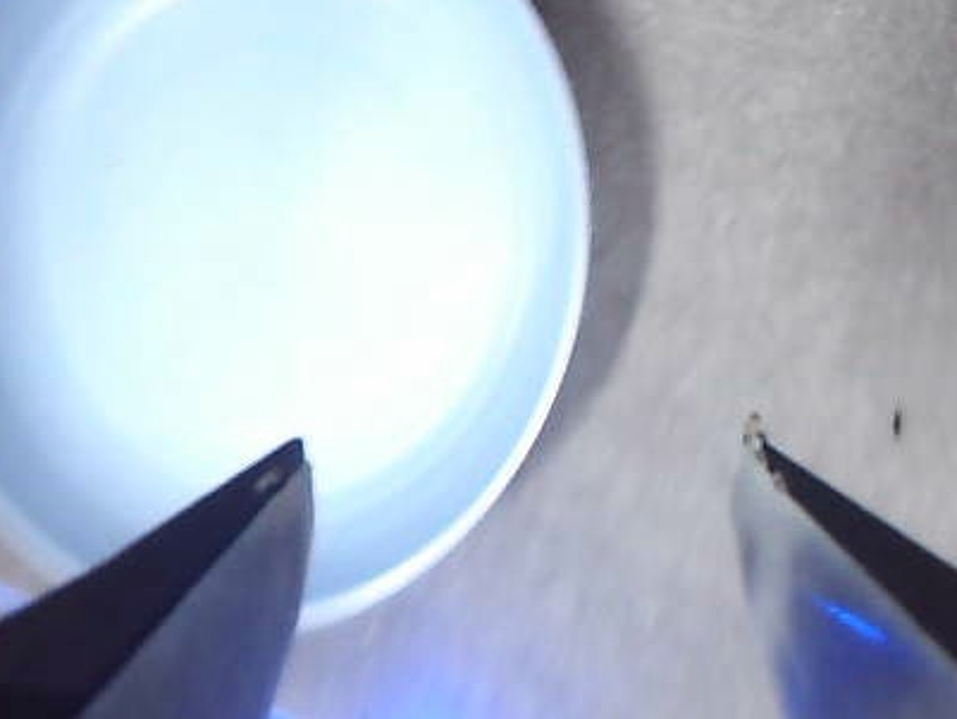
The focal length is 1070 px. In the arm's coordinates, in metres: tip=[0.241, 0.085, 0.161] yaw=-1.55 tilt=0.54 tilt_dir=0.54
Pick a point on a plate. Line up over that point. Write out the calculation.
Plate: at (244, 168)
Going straight down, the gripper lands at: (694, 435)
Gap right in the image ≈ -0.125 m
Gap up in the image ≈ 0.071 m
Image right, in the arm's axes = (cos(yaw), sin(yaw)) = (cos(-1.55), sin(-1.55)) = (0.021, -1.000)
Image up, in the arm's axes = (-sin(yaw), cos(yaw)) = (1.000, 0.021)
Move = gap right × image right + gap up × image up = -0.125 × (0.021, -1.000) + 0.071 × (1.000, 0.021) = (0.068, 0.126) m
Goal = tip + move = (0.241, 0.085) + (0.068, 0.126) = (0.309, 0.211) m
Distance to move = √(0.068² + 0.126²) = 0.143 m
Lined up to begin with (within 0.02 m)? 0.143 ≥ 0.02, so no
